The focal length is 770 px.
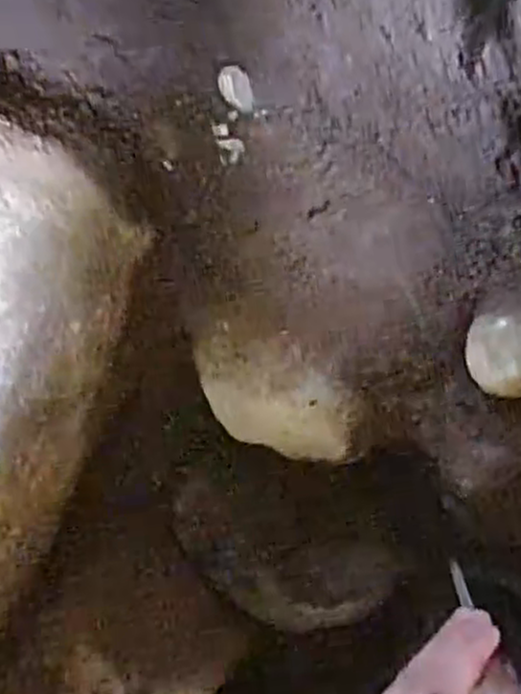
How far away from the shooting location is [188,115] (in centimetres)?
48.8

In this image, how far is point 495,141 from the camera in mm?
410

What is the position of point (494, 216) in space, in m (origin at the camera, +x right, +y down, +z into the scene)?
(0.132, -0.074, 0.425)

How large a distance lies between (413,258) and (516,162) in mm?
77

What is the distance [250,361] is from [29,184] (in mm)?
149

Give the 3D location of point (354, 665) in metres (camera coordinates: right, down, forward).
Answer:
(0.073, 0.244, 0.588)

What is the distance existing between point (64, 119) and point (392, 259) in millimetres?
217

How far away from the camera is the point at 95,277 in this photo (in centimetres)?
41.1

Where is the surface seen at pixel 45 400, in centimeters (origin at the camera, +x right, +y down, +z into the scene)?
(-11.3, 2.8, 41.1)

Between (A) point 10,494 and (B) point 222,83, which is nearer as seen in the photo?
(A) point 10,494

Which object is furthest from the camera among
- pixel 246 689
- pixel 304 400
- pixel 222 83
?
pixel 246 689

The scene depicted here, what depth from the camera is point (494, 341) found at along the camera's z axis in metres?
0.403

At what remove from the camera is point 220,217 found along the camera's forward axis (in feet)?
1.540

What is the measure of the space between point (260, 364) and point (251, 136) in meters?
0.152

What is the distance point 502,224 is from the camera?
16.67 inches

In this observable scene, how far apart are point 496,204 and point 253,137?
15.9cm

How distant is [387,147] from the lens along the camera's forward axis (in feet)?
1.463

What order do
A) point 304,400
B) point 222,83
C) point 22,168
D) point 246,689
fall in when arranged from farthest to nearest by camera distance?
point 246,689 → point 222,83 → point 304,400 → point 22,168

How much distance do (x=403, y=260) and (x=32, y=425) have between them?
0.223 m

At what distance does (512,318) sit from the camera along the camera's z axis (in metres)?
0.398

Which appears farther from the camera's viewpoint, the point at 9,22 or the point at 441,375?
the point at 9,22

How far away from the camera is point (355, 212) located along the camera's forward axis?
442 millimetres

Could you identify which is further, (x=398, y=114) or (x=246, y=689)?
(x=246, y=689)
